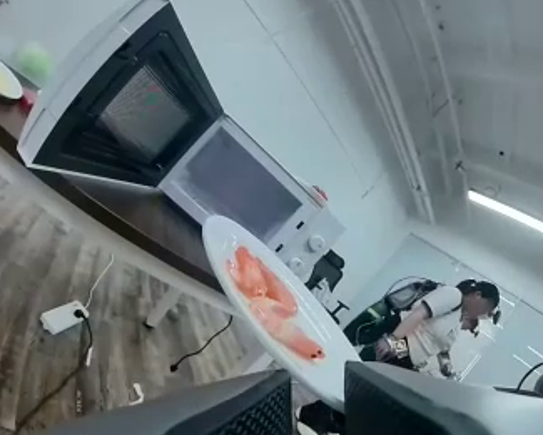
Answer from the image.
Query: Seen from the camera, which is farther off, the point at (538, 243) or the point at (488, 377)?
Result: the point at (538, 243)
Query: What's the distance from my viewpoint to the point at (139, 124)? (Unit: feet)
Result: ~1.2 feet
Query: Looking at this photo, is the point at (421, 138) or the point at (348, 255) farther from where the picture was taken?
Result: the point at (348, 255)
